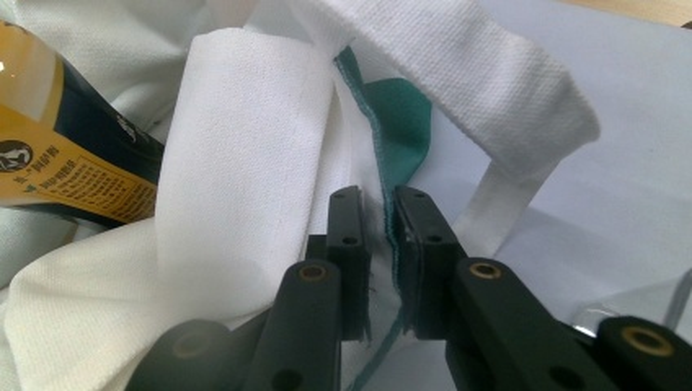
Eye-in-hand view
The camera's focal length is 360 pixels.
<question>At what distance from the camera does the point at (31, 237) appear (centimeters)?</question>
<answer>17.5 cm</answer>
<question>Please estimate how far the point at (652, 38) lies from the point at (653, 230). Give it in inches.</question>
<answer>4.5 in</answer>
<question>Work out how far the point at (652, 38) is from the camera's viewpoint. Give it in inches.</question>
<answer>7.7 in</answer>
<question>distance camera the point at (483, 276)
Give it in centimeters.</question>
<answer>6.9 cm</answer>
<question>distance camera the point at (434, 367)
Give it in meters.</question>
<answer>0.159 m</answer>
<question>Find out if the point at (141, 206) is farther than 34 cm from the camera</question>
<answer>nope</answer>
